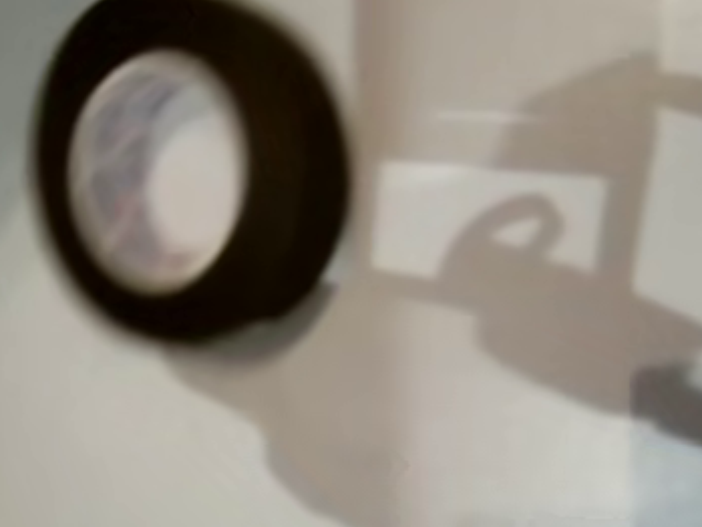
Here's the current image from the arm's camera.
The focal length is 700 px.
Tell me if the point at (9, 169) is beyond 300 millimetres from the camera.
no

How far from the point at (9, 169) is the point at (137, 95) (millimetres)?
Straight line: 47 millimetres.

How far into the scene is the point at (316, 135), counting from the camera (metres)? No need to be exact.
0.13 metres.

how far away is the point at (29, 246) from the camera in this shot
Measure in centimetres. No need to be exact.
Depth: 17 centimetres.

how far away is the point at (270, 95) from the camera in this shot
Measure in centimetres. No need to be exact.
Its depth is about 13 centimetres.

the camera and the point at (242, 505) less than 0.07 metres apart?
no

